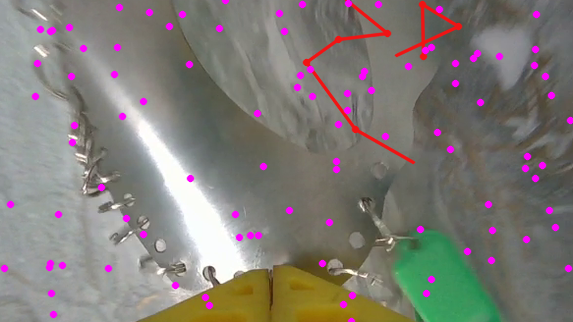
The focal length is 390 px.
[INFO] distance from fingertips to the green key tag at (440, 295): 6.4 cm.
